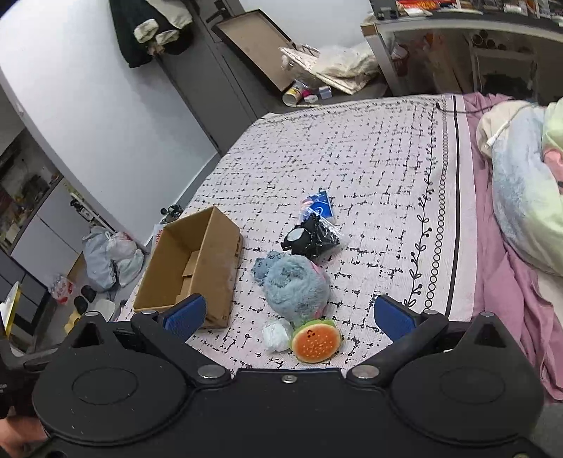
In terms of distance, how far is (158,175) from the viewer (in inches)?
59.79

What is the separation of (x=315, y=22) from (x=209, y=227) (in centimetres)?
107.1

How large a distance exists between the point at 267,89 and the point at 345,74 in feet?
1.03

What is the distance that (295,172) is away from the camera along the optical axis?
1.904 ft

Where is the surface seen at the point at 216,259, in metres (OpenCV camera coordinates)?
(-0.119, 0.045, 0.420)

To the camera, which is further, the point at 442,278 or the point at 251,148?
the point at 251,148

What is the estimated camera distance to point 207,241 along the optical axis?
412mm

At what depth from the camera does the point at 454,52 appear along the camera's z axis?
0.64 m

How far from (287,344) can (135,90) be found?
5.573ft

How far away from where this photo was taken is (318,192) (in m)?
0.50

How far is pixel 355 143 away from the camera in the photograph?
560 mm

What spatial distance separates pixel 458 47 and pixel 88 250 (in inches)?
86.66

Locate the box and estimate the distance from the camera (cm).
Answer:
(197,267), 37.6 cm

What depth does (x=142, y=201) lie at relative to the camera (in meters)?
1.45

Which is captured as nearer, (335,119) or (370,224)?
(370,224)

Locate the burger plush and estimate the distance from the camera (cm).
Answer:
[315, 340], 28.7 cm

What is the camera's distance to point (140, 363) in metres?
0.05

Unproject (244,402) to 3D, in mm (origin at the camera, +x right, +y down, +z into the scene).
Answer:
(-9, 36, 47)

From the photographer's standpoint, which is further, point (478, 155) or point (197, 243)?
point (197, 243)
